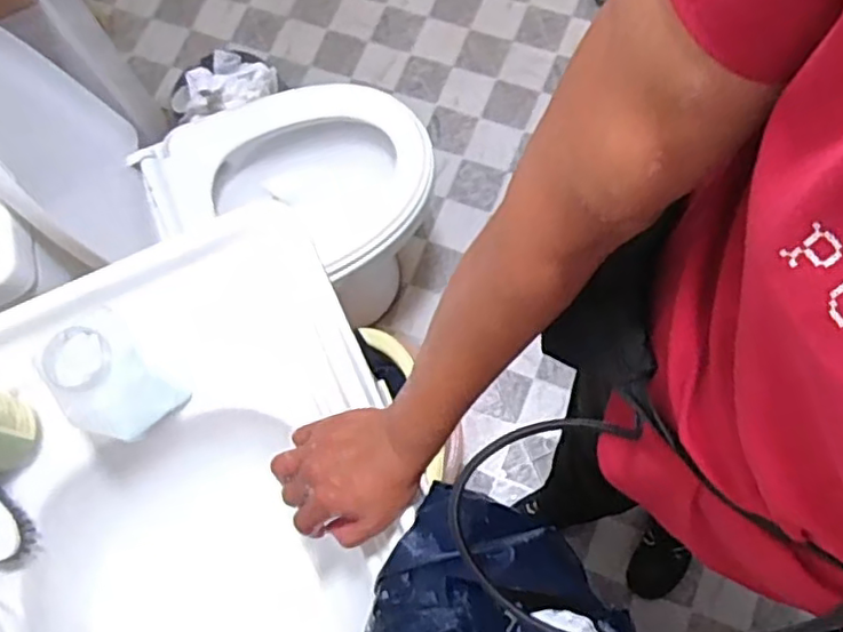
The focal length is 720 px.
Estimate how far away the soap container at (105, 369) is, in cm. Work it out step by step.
Edges: (68, 326), (147, 434)
Real size ≈ 11.3 cm
Size in pixels = √((147 − 68)² + (434 − 326)²) = 134 px
Distance from the camera = focal length × real size ÷ size in pixels = 720 × 11.3 ÷ 134 = 60.7 cm
